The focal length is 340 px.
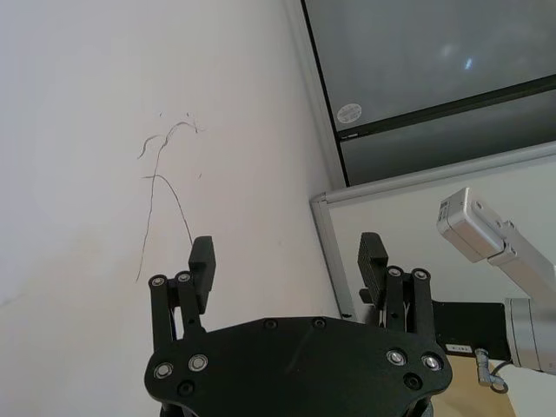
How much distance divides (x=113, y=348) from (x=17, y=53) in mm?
179

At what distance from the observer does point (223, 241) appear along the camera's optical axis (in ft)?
1.22

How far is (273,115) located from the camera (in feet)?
1.92

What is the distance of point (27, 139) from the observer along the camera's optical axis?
0.18 metres

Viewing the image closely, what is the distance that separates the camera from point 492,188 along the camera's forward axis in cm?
71.0

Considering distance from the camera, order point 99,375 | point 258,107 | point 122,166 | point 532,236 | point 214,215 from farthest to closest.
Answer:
1. point 532,236
2. point 258,107
3. point 214,215
4. point 122,166
5. point 99,375

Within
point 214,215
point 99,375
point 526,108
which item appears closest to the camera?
point 99,375

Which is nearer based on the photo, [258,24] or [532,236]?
[258,24]

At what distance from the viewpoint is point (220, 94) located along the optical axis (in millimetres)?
400

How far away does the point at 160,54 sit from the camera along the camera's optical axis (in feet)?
0.96

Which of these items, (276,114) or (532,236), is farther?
(532,236)

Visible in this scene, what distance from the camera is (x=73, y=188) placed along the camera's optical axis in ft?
0.66

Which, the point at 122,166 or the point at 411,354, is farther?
the point at 122,166

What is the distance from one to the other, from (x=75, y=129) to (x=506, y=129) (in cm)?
107.7

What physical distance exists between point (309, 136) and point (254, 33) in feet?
1.17

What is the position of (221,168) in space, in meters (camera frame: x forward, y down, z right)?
(0.387, -0.040, -0.065)

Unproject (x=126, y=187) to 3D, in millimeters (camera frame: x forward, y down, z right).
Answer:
(243, -11, -109)

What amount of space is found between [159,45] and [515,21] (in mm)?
934

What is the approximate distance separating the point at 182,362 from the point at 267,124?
1.569ft

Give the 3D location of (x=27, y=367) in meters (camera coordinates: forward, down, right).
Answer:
(0.168, 0.082, -0.125)

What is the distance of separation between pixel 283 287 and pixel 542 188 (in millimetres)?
576

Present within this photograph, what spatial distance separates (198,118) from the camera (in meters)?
0.35

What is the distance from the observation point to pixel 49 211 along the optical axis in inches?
7.33
